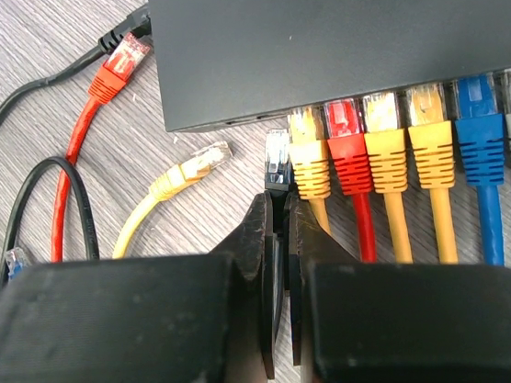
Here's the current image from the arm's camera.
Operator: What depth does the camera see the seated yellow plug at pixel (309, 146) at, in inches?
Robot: Its depth is about 5.2 inches.
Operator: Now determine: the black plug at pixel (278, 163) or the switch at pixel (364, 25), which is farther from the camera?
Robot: The black plug is deeper.
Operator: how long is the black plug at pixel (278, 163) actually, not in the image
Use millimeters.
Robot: Somewhere around 24 millimeters.
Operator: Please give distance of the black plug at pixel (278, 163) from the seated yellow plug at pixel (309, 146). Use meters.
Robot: My estimate is 0.017 meters.
